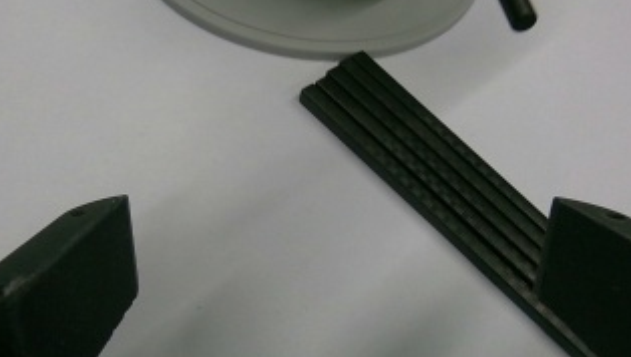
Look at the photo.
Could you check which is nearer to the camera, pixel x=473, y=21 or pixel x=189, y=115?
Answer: pixel x=189, y=115
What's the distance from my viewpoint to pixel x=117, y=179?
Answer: roughly 0.129 m
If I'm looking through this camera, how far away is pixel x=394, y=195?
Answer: roughly 0.140 m
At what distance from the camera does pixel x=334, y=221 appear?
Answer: roughly 0.133 m
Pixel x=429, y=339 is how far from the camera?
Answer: roughly 0.120 m
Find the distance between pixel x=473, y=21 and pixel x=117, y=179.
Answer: roughly 0.153 m
